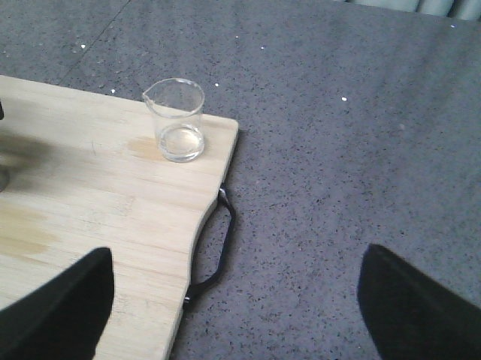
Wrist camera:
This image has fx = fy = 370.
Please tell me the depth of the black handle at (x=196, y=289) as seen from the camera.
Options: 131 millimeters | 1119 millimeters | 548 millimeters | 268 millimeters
268 millimeters
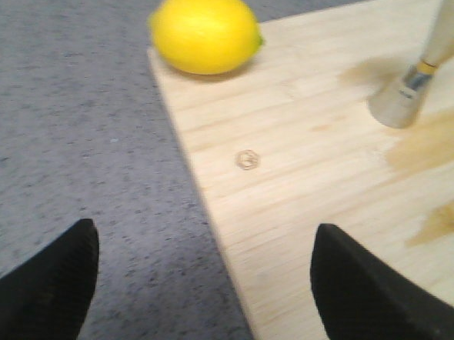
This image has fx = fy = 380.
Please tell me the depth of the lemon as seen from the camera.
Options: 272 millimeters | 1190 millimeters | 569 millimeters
272 millimeters
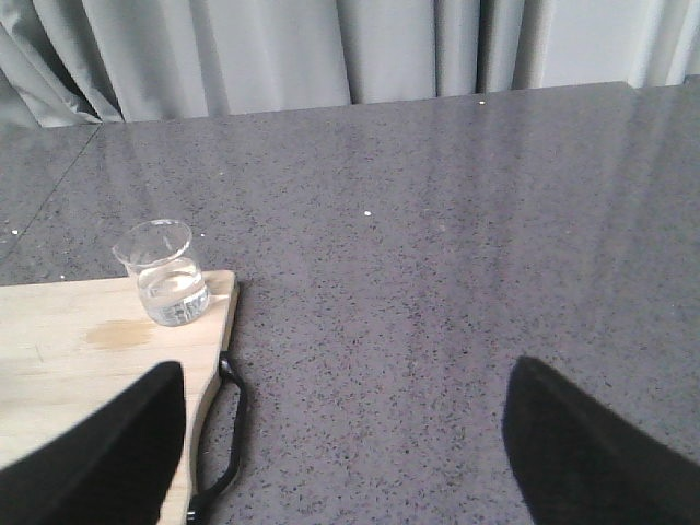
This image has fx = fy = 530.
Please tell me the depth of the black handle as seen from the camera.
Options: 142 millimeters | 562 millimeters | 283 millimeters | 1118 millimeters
283 millimeters
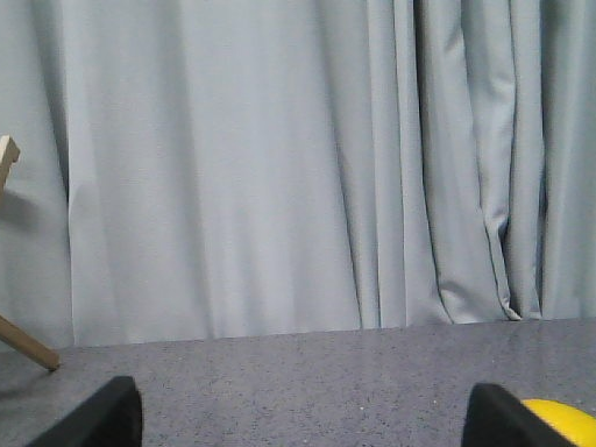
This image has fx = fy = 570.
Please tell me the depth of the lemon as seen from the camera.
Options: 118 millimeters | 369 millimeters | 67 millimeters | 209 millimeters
369 millimeters
